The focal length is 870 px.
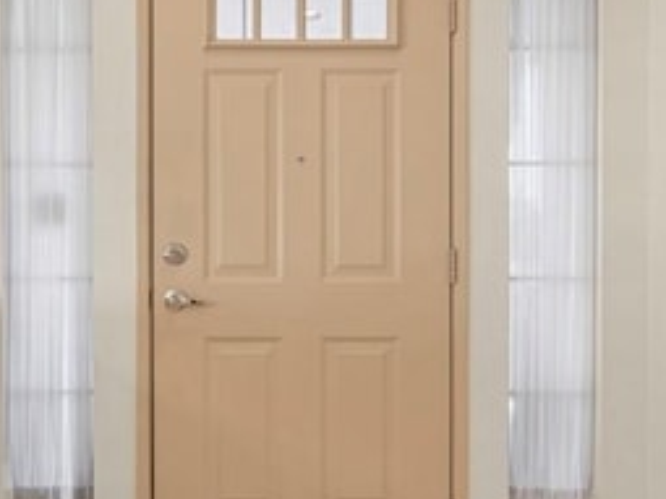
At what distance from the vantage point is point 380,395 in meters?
2.72

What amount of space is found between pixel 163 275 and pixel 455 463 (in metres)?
1.09

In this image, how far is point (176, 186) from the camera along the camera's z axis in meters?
2.71

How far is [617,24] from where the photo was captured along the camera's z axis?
2.75m

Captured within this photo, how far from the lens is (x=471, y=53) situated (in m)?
2.74

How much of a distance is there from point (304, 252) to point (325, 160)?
294 millimetres

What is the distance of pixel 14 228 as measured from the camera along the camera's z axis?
2.73 m

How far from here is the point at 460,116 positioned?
273cm

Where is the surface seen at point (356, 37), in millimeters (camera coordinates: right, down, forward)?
(70, -659, 2751)

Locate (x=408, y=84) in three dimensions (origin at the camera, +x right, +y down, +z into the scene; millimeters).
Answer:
(233, -510, 2738)

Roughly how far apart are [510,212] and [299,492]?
1102 millimetres

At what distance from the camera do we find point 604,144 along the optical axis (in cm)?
274

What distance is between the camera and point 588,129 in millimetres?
2785

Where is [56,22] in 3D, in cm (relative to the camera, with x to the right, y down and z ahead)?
(-88, -72, 275)

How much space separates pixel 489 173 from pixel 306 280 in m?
0.66

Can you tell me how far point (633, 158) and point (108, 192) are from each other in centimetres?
164

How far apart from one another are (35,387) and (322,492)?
98 cm

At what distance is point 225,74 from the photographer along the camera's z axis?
2729mm
